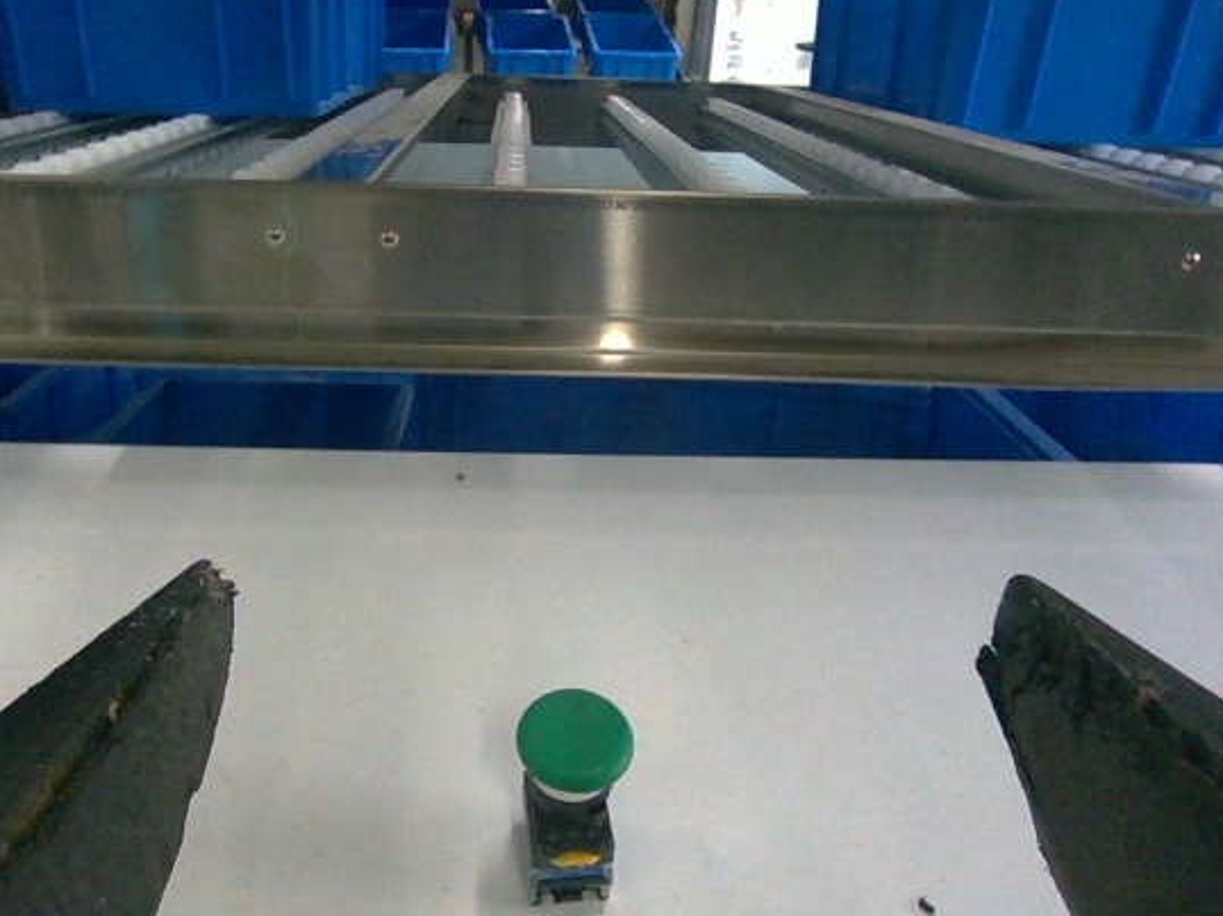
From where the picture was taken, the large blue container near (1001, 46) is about 0.875 metres away.
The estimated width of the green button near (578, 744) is 0.036 metres.
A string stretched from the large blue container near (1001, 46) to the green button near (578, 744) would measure 0.864 metres.
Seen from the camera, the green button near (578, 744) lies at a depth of 0.281 metres.
